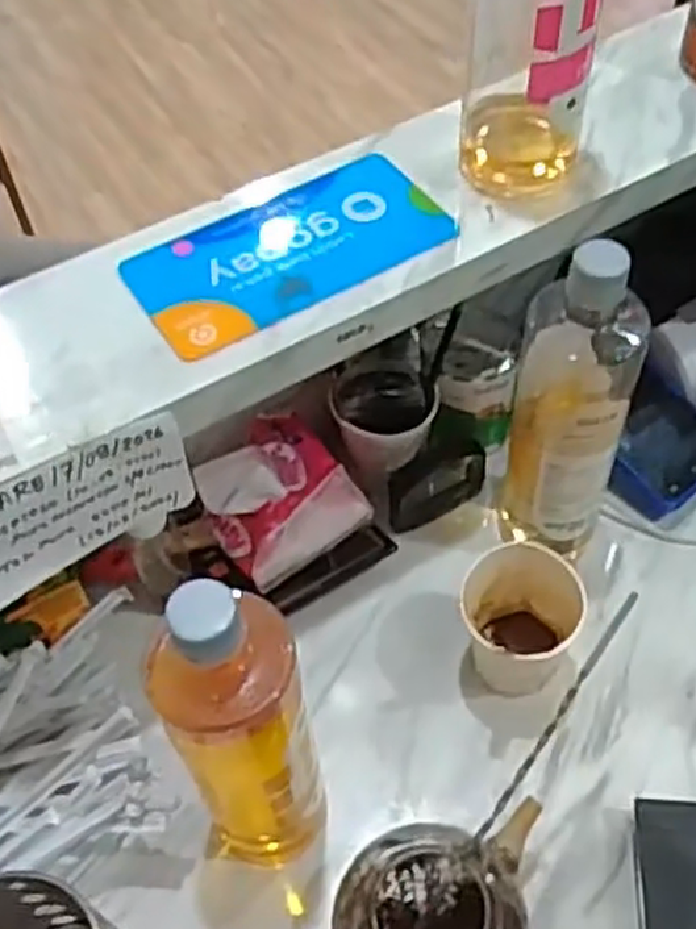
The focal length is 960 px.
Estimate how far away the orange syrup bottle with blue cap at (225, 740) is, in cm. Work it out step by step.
Edge pixels: (204, 579), (258, 865)
Physical size ≈ 15.2 cm
Size in the image = √((258 − 204)² + (865 − 579)²) = 291 px
Distance = focal length × physical size / size in the image = 960 × 15.2 / 291 = 50.1 cm
